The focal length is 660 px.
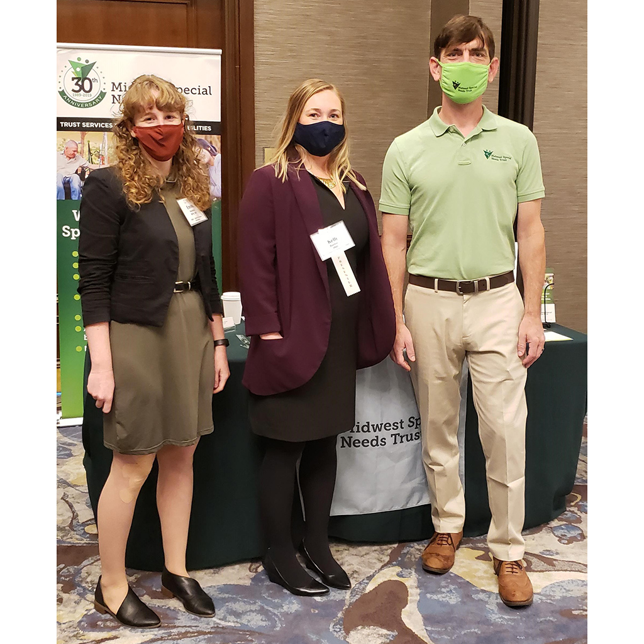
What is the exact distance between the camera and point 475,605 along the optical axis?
6.52 ft

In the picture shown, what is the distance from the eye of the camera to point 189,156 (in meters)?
1.79

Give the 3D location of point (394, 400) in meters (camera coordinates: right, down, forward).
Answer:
(0.24, 0.26, 2.23)

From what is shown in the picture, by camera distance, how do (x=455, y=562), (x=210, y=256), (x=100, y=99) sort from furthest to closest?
(x=100, y=99), (x=455, y=562), (x=210, y=256)

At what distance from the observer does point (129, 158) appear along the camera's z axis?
5.49 feet

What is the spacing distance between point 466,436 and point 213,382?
938mm

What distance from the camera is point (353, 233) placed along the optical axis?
6.11 ft

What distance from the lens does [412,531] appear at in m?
2.37

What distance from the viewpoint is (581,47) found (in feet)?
13.2

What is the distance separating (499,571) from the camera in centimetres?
206

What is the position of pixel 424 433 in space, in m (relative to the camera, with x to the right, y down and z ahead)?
(0.34, 0.36, 2.16)

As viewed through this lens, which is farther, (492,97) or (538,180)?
(492,97)

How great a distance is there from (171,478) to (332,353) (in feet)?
1.92

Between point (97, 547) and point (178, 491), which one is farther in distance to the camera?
point (97, 547)

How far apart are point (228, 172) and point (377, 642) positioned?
289 centimetres

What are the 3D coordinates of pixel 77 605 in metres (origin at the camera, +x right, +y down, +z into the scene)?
(-0.72, 0.83, 1.95)

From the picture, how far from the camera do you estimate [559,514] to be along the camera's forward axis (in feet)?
8.52

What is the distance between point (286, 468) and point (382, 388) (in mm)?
447

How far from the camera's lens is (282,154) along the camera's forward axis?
1852 mm

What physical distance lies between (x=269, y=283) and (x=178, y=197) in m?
0.33

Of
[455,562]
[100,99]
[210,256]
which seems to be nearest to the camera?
[210,256]

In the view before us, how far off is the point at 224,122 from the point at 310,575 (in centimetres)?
276

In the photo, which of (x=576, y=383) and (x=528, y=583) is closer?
(x=528, y=583)
